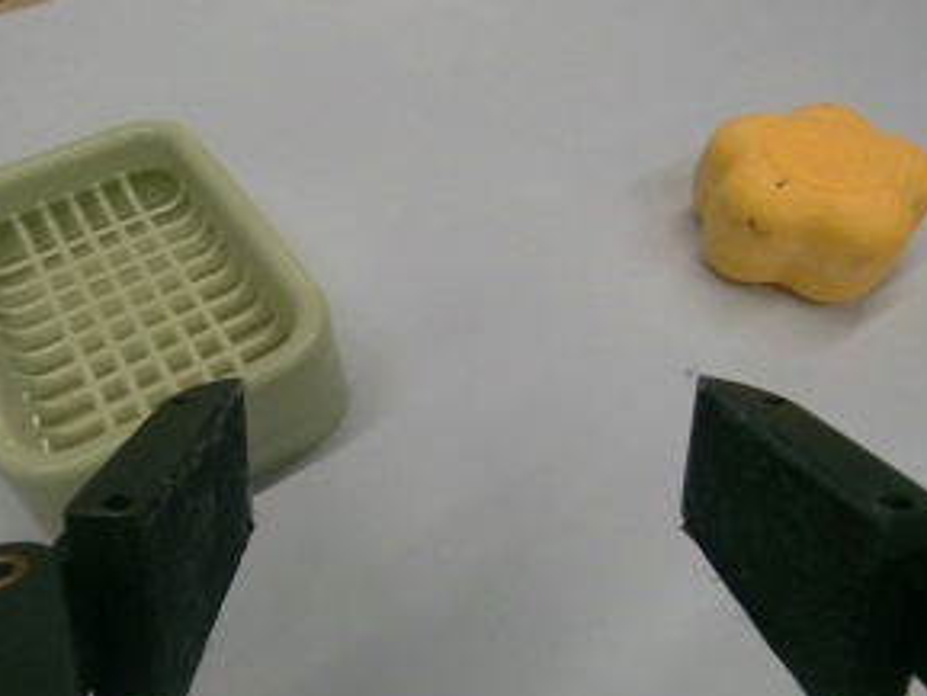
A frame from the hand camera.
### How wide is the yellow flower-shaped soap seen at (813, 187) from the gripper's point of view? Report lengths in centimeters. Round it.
~6 cm

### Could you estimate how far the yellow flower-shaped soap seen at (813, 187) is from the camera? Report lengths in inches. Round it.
~7 in

